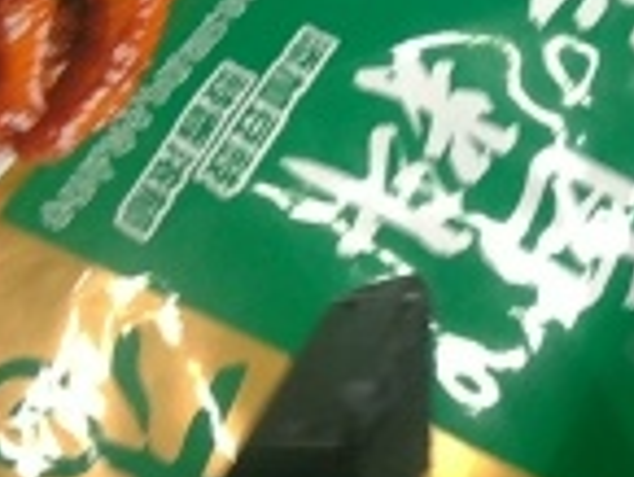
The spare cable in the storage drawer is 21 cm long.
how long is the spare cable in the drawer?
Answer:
The spare cable is 21 cm long.
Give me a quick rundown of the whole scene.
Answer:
It's a blurry close-up of shiny green and gold packaging with large white brush-style characters and two small outlined text boxes. A glossy orange-red food picture shows in the top left corner. A dark tapered piece, probably a gripper finger, pokes in from the bottom edge.
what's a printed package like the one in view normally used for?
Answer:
Holding and protecting food
Report the depth value at point x=163, y=273. Answer in centimetres.
Answer:
Roughly 12.9 cm
Compute the depth of the snack bag near x=618, y=212 in camera coordinates. Answer in centimetres.
Answer:
Roughly 11.7 cm
Point x=461, y=98 from the snack bag near x=618, y=212, distance (centimetres)?
Answer:
Roughly 2.6 cm
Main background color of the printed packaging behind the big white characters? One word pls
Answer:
Green
Guess how far point x=456, y=98 is from the lens. Answer in centimetres.
Answer:
Roughly 12.8 cm
